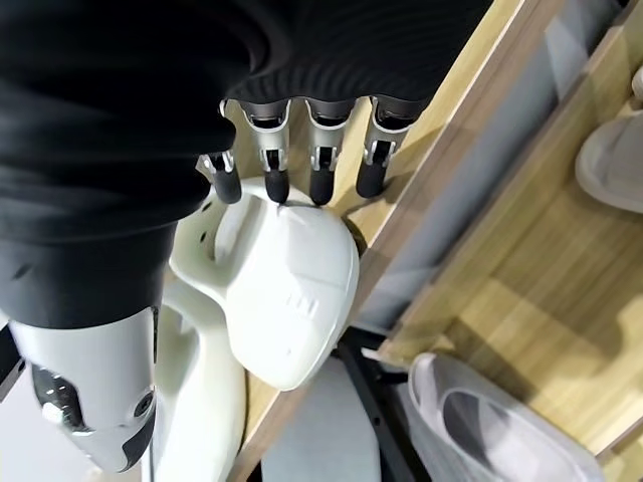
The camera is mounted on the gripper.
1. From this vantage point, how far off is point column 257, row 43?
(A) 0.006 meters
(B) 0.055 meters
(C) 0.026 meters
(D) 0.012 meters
B
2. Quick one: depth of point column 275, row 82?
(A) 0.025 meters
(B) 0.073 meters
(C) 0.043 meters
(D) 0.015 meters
B
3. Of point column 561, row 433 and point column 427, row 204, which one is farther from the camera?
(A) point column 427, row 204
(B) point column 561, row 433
B
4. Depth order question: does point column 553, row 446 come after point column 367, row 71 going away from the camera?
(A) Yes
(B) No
A
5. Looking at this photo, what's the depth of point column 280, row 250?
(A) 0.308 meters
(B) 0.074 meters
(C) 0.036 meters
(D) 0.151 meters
D
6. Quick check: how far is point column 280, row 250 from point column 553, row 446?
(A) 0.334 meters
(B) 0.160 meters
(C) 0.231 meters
A
